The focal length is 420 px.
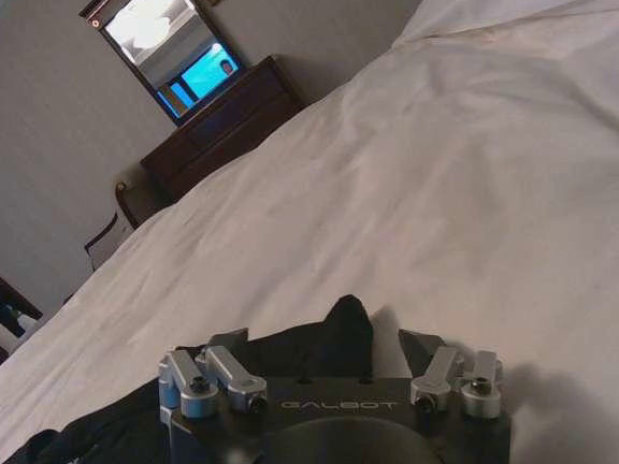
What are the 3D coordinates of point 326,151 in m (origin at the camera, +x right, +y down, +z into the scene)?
(0.023, -0.108, 0.576)

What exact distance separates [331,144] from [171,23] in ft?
9.615

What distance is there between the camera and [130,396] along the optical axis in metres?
0.334

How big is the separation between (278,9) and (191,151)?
1.176 m

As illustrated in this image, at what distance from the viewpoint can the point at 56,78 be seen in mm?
3163

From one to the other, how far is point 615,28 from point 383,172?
23.9 centimetres

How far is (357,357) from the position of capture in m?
0.221

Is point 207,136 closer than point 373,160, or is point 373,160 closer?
point 373,160

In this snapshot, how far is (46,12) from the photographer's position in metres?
2.987

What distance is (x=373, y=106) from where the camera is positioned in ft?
1.923

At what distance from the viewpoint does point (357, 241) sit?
13.08 inches

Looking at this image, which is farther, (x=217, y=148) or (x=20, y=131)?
(x=20, y=131)

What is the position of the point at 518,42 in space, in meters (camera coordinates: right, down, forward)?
(0.267, -0.243, 0.544)

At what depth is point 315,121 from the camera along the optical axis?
3.040 ft

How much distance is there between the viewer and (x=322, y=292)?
308mm

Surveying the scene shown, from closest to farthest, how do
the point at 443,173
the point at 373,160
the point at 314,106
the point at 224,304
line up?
the point at 443,173, the point at 224,304, the point at 373,160, the point at 314,106

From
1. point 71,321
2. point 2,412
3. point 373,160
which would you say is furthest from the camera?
point 71,321

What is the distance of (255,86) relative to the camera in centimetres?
268.6

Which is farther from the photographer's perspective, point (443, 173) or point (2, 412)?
point (2, 412)

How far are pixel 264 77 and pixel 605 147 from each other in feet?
8.664

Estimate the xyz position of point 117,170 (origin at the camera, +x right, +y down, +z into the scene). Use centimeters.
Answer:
(-157.5, -50.7, 344.3)

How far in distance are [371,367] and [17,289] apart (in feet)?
15.259

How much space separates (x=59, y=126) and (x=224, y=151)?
149.3 centimetres
